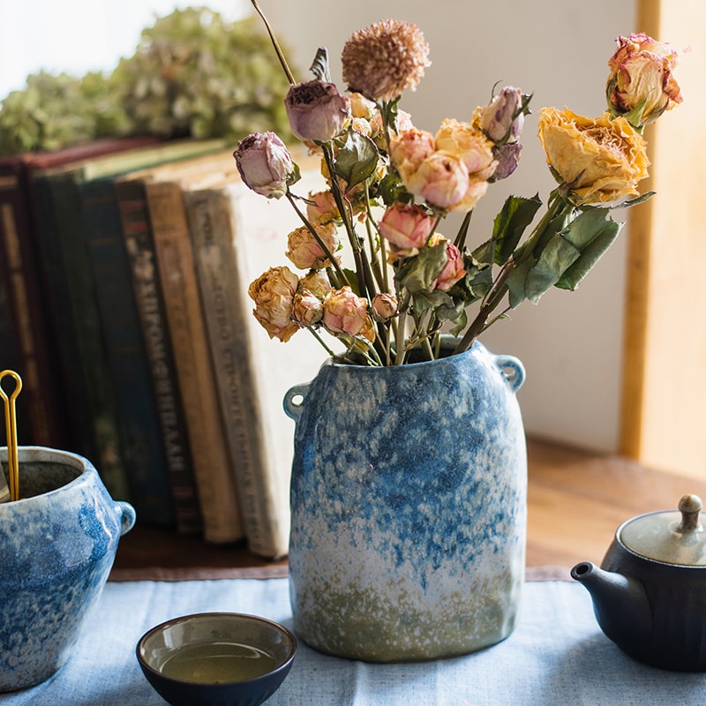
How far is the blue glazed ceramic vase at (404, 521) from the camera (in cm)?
67.5
